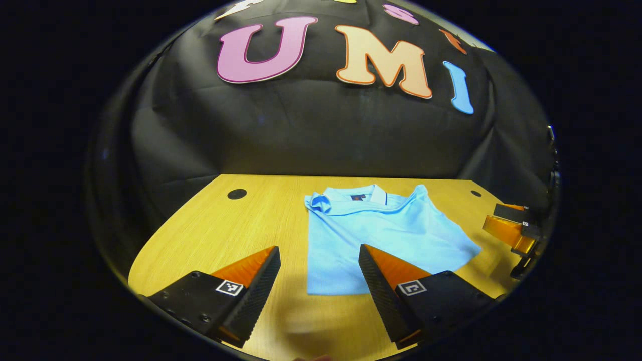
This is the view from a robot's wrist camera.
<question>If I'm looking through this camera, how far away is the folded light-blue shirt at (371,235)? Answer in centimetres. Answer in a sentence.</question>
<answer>Measured from the camera, the folded light-blue shirt at (371,235) is 26.3 cm away.</answer>
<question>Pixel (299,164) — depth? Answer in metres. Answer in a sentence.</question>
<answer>From the viewpoint of this photo, pixel (299,164) is 0.486 m away.</answer>
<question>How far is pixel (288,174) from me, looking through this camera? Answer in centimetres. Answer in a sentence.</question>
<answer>Seen from the camera, pixel (288,174) lies at a depth of 50.5 cm.</answer>
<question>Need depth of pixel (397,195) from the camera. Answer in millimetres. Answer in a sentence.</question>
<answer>The depth of pixel (397,195) is 401 mm.</answer>
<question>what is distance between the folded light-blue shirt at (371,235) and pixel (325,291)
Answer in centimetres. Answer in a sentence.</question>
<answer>The distance separating the folded light-blue shirt at (371,235) and pixel (325,291) is roughly 14.1 cm.</answer>
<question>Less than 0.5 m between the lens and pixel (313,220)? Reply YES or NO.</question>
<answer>YES.</answer>
